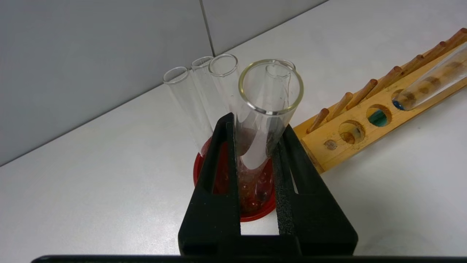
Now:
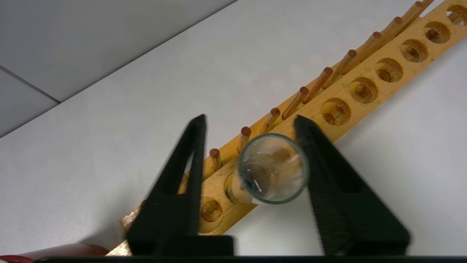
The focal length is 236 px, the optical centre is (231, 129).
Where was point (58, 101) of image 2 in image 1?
[214, 54]
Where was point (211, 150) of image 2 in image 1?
[371, 79]
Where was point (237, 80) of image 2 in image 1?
[358, 48]
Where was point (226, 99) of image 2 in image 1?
[349, 62]
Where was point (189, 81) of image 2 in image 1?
[317, 47]
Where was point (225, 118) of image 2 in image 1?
[349, 76]
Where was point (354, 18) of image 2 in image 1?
out of view
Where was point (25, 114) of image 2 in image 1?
[194, 61]
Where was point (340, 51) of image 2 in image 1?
[451, 29]
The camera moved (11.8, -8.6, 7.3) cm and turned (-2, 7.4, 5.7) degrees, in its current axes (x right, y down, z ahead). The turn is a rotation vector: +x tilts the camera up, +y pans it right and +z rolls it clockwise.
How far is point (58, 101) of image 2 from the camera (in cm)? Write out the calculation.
Match in image 1: (214, 54)
Lens distortion: small
With the camera's turn undone = (214, 54) rotated by (2, -7.4, -5.7) degrees = (174, 47)
Shift in x = 174 - 58 = 116 px
Pixels from centre = 174 - 231 = -57 px
Depth = (focal length * move right - pixels from centre * move ahead) / shift = (236 * 11.8 - (-57) * 7.3) / 116 = (2784.8 - (-416.1)) / 116 = 3200.9 / 116 = 27.6 cm
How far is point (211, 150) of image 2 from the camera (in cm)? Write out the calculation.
Match in image 1: (371, 79)
Lens distortion: small
With the camera's turn undone = (371, 79) rotated by (2, -7.4, -5.7) degrees = (328, 62)
Shift in x = 328 - 211 = 117 px
Pixels from centre = 328 - 231 = 97 px
Depth = (focal length * move right - pixels from centre * move ahead) / shift = (236 * 11.8 - 97 * 7.3) / 117 = (2784.8 - 708.1) / 117 = 2076.7 / 117 = 17.7 cm
